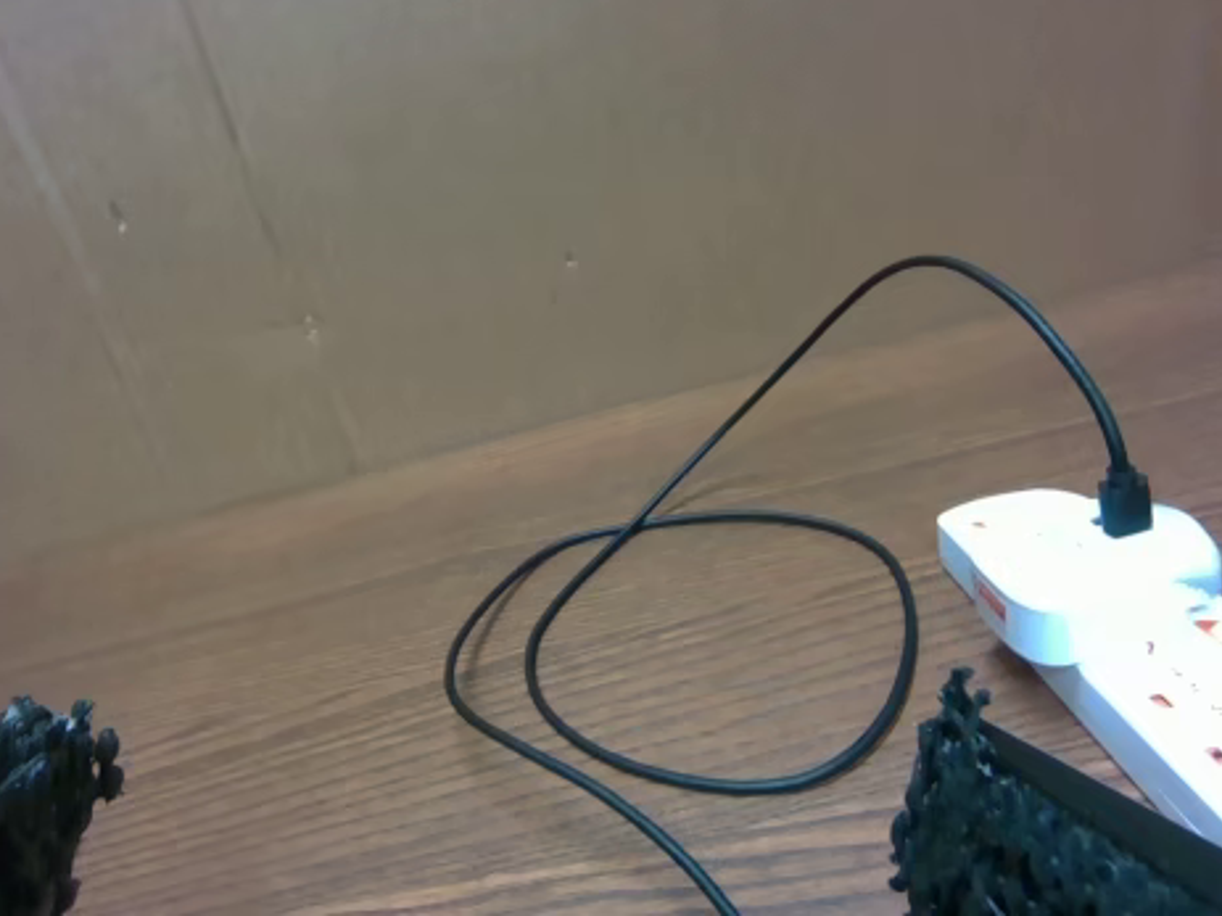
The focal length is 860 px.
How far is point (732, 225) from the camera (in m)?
0.582
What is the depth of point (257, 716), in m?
0.422
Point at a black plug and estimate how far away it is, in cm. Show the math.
Pixel: (1128, 502)
Endpoints: (1125, 468), (1125, 534)
Apparent span = 534 − 468 = 66 px
Real span ≈ 2.4 cm
Depth = focal length × real span ÷ apparent span = 860 × 2.4 ÷ 66 = 31.3 cm
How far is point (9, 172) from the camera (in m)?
0.578
